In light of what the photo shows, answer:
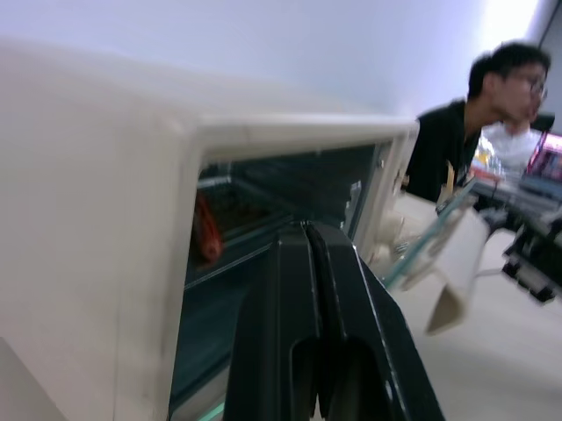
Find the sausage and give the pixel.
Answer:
(206,232)

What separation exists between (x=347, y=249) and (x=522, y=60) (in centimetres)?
115.1

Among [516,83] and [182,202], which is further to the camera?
[516,83]

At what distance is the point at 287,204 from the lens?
0.425m

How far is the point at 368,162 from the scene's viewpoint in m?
0.349

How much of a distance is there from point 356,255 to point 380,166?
28.6 cm

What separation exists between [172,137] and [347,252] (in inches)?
2.66

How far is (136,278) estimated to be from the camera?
5.33 inches

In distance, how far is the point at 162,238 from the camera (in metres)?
0.123

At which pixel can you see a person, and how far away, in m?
[492, 96], 0.949 m

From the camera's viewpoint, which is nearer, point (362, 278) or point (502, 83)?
point (362, 278)

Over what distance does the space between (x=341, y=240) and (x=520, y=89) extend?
1.126 meters

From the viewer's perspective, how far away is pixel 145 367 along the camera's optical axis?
13.9cm

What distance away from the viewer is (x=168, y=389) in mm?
146

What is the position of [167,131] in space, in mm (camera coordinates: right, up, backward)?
(-36, 26, -109)

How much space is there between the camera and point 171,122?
109mm

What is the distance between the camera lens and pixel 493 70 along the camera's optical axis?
0.944m

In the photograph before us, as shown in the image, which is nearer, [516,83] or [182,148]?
[182,148]

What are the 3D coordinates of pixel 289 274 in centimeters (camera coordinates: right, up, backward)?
(0.2, -1.2, -6.7)
